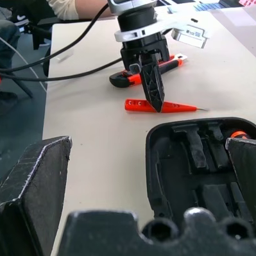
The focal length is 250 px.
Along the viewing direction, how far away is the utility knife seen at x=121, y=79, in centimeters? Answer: about 41.4 cm
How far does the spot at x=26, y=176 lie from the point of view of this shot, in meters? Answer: about 0.064 m
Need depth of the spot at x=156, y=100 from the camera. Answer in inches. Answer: about 13.7 in
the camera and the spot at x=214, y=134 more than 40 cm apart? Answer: nope
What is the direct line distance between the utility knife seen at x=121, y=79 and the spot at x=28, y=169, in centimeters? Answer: about 35.9 cm
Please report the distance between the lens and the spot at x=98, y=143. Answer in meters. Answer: about 0.333 m
